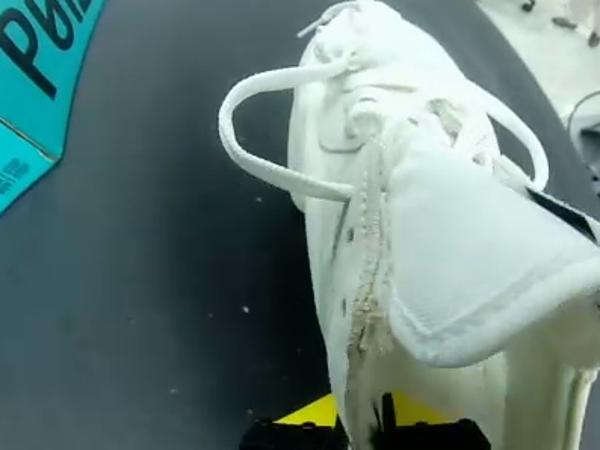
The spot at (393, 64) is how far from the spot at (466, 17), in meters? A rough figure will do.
0.20 m

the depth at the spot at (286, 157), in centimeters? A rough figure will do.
19 cm

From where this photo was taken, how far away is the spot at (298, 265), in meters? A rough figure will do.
0.17 m

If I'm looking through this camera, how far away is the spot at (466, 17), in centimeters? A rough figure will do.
22 cm

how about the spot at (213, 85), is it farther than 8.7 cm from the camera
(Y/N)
Y

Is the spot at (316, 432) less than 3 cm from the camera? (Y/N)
N

